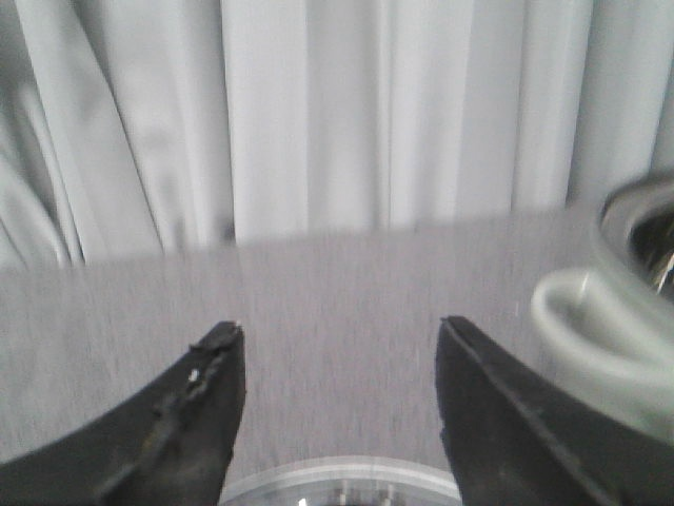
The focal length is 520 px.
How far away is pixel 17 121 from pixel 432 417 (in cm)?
47.1

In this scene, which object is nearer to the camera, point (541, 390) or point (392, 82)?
point (541, 390)

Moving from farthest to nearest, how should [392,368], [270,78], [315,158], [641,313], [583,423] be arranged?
[315,158] → [270,78] → [392,368] → [641,313] → [583,423]

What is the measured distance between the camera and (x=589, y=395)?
0.218 metres

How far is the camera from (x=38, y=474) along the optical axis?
0.185ft

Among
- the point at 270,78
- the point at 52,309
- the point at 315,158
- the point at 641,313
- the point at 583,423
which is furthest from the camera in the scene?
the point at 315,158

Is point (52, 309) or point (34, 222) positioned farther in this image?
point (34, 222)

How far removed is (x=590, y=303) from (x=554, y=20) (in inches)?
17.21

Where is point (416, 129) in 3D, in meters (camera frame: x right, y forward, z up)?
(0.085, 0.560, 0.111)

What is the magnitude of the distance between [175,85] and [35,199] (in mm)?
179

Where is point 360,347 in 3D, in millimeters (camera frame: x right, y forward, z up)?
(17, 389, -86)

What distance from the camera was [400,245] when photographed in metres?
0.558

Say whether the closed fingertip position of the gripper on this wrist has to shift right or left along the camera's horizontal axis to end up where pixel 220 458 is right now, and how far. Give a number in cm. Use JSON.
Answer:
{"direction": "left", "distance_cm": 2.1}

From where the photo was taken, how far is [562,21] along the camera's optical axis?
55.1 cm

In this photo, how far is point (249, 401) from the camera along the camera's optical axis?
0.339 m

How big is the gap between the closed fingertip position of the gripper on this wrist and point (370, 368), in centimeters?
25.8

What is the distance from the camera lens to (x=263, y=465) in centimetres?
29.1

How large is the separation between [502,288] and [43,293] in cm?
41.7

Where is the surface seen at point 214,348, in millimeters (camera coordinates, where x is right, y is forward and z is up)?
(-23, 97, -22)

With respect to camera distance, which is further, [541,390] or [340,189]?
[340,189]

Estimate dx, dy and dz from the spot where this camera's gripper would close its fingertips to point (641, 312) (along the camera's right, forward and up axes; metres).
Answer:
(0.113, 0.077, 0.003)

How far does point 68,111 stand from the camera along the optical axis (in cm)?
47.6

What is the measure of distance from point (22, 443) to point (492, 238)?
45.3 cm

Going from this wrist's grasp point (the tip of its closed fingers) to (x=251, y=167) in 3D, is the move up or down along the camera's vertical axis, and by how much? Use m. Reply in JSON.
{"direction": "up", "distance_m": 0.100}

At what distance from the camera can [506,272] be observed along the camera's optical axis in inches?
19.49

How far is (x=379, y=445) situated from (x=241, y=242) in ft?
1.046

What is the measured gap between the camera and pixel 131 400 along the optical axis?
0.258ft
